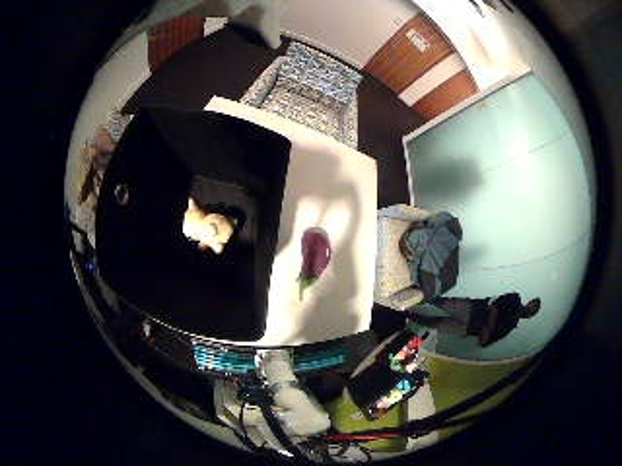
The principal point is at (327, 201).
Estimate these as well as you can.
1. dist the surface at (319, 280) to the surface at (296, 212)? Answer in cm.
23.8 cm
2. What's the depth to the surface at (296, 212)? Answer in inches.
18.3 in
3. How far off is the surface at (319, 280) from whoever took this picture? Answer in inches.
17.4 in
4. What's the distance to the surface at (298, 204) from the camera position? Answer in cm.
47.4 cm
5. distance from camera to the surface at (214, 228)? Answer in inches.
9.5 in
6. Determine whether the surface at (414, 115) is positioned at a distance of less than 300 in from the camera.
yep
